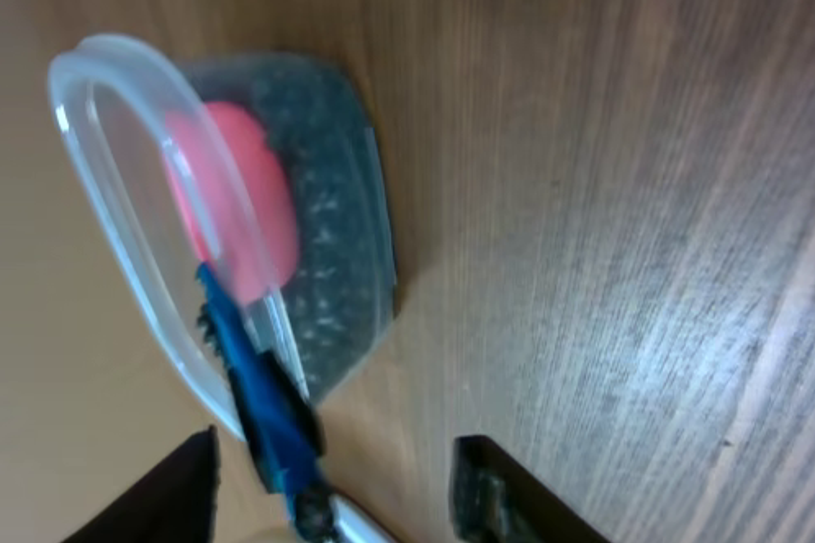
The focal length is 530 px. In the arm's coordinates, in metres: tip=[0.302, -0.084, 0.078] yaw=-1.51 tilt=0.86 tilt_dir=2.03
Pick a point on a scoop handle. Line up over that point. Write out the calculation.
Scoop handle: pixel (254, 386)
Spot straight below the gripper: (593, 241)
Gap right in the image ≈ -0.023 m
Gap up in the image ≈ -0.001 m
Image right, in the arm's axes = (cos(yaw), sin(yaw)) = (cos(-1.51), sin(-1.51)) = (0.061, -0.998)
Image up, in the arm's axes = (-sin(yaw), cos(yaw)) = (0.998, 0.061)
Move = gap right · image right + gap up · image up = -0.023 · (0.061, -0.998) + (-0.001) · (0.998, 0.061) = (-0.002, 0.023) m
Target = tip + move = (0.302, -0.084) + (-0.002, 0.023) = (0.300, -0.061) m
Distance to move = √((-0.002)² + 0.023²) = 0.023 m
Lined up to begin with (within 0.02 m)? 0.023 ≥ 0.02, so no
